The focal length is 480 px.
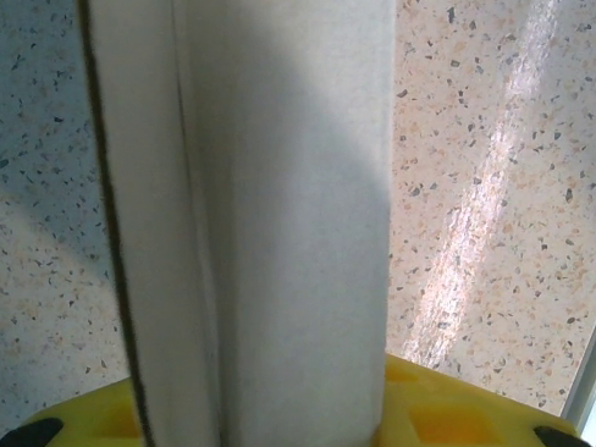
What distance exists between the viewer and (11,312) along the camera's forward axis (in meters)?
0.20

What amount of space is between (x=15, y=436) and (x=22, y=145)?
156 millimetres

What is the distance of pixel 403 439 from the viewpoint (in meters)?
0.06

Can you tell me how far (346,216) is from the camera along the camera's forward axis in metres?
0.06

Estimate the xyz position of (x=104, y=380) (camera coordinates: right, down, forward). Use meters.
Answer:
(-0.084, 0.068, 0.208)

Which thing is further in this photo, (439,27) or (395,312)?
(395,312)

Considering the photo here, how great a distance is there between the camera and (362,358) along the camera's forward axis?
0.201 ft

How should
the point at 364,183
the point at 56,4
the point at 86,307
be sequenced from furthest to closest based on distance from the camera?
1. the point at 86,307
2. the point at 56,4
3. the point at 364,183

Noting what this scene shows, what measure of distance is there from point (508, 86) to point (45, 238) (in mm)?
195

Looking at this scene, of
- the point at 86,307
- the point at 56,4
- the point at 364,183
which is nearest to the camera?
the point at 364,183

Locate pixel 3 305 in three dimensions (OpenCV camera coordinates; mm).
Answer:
(-125, 35, 200)

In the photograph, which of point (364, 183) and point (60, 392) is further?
point (60, 392)

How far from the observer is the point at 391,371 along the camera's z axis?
0.08 m

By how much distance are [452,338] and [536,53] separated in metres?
0.12

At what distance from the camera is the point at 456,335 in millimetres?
204

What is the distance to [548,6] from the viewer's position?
175 millimetres

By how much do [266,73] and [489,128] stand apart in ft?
0.51

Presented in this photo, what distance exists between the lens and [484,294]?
0.20 m

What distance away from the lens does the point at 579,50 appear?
179mm

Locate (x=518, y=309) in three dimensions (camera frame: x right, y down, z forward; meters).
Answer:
(0.092, 0.036, 0.202)

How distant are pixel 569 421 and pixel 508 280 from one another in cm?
7.3

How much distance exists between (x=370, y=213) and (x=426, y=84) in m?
0.14

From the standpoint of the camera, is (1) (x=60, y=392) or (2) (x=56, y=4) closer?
(2) (x=56, y=4)
